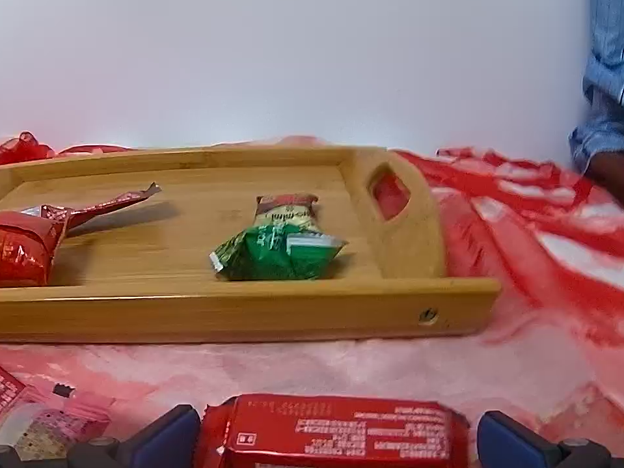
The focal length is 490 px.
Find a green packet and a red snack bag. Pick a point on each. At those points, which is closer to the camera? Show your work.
Green packet: at (265, 252), depth ≈ 21.3 cm
Red snack bag: at (326, 437), depth ≈ 14.6 cm
Compare the depths: 14.6 < 21.3
Answer: red snack bag
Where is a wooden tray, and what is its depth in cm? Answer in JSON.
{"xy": [138, 258], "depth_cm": 25.1}
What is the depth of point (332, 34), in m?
0.545
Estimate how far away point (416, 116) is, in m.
0.601
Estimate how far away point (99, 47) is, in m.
0.529
